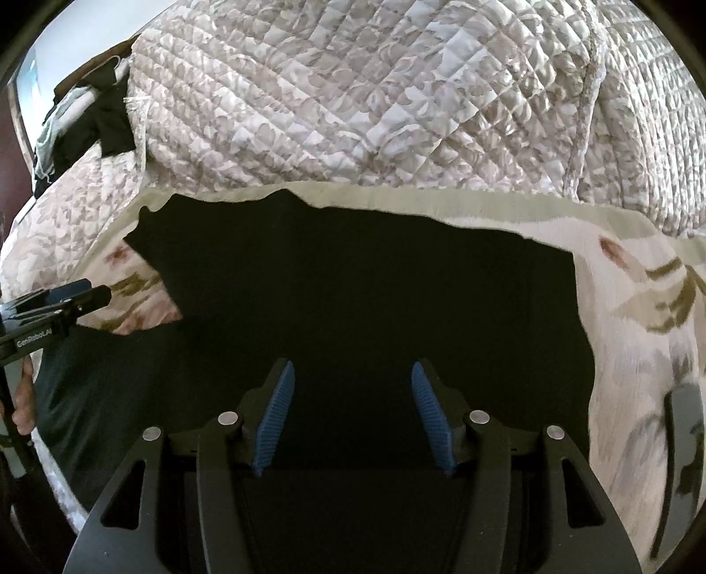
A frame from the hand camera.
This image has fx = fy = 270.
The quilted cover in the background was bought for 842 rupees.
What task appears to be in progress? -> Someone appears to be using hand-held grippers to handle or fold a dark garment.
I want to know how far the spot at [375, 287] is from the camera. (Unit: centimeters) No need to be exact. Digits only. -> 21
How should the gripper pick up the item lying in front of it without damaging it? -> It should pinch a fold of the fabric gently and lift slowly, so as not to snag or stretch it.
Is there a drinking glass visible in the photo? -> No, there is not.
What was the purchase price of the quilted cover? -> The quilted cover was bought for 842 rupees.
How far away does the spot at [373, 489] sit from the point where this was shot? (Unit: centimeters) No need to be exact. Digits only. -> 12
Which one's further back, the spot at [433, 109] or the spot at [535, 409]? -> spot at [433, 109]
